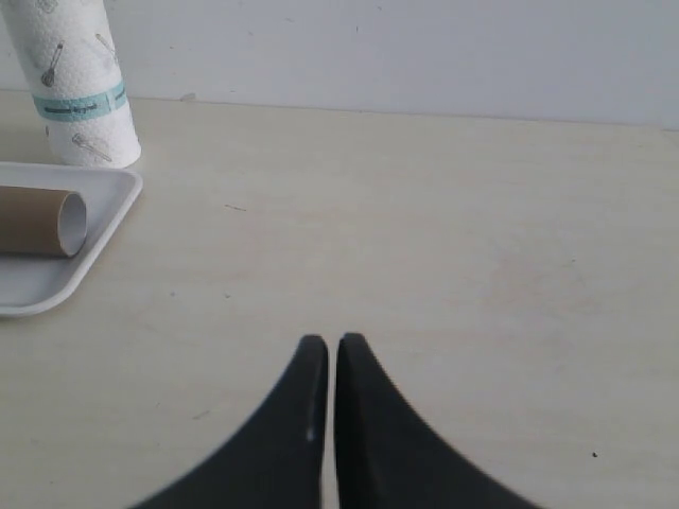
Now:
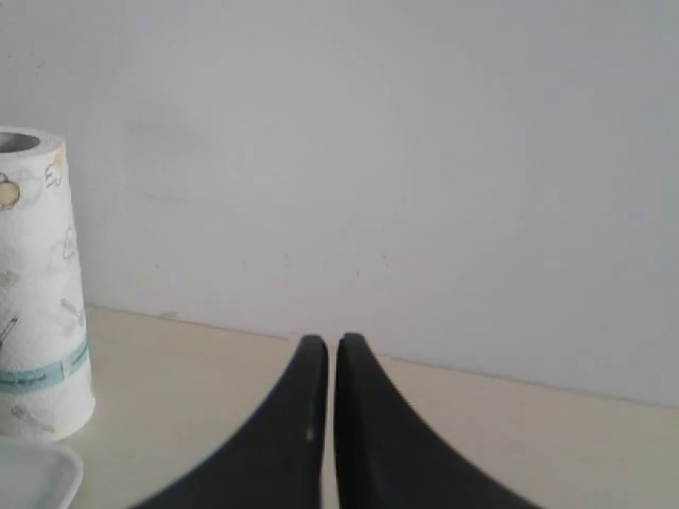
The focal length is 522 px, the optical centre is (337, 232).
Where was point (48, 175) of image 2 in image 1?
out of view
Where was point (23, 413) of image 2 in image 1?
[83, 141]
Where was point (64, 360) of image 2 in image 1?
[108, 92]
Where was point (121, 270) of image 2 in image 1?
[138, 56]
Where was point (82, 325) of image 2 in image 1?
[116, 64]
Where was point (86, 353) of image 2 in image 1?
[125, 96]
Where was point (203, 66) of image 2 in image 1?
out of view
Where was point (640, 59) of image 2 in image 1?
out of view
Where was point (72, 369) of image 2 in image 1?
[116, 104]
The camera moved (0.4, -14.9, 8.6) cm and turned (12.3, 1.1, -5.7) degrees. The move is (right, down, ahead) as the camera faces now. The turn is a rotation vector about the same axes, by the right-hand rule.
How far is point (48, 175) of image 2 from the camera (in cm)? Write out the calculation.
Same point in image 1: out of view, so can't triangulate
Depth by eye: about 36.2 cm
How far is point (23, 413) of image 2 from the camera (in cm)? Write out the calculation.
Same point in image 1: (83, 141)
Lens distortion: small
Without the rotation = (83, 141) rotated by (-12.3, -1.1, 5.7) degrees = (80, 229)
Shift in y = 229 - 413 = -184 px
Pixels from centre = 229 - 232 = -3 px
Depth = (focal length * move down - pixels from centre * move ahead) / shift = (522 * (-14.9) - (-3) * 8.6) / (-184) = (-7777.8 - (-25.8)) / (-184) = -7752 / (-184) = 42.1 cm
